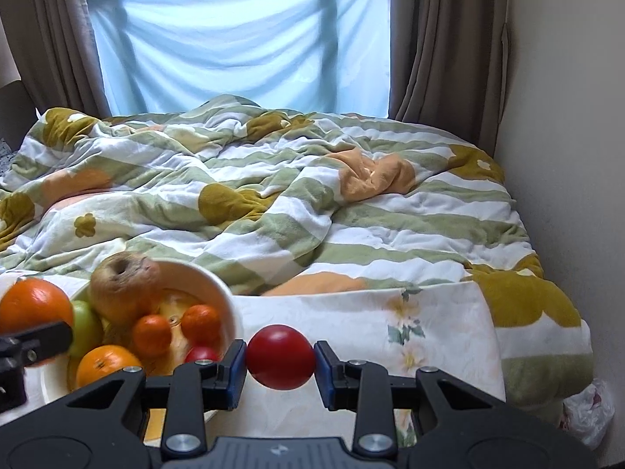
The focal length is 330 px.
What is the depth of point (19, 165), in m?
0.834
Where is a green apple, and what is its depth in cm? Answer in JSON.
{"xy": [86, 322], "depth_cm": 25.1}
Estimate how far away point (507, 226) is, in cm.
60.0
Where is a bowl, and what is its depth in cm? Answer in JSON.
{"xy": [198, 282], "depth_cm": 30.3}
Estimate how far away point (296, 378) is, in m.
0.128
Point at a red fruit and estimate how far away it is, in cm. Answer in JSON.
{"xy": [279, 354], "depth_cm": 12.8}
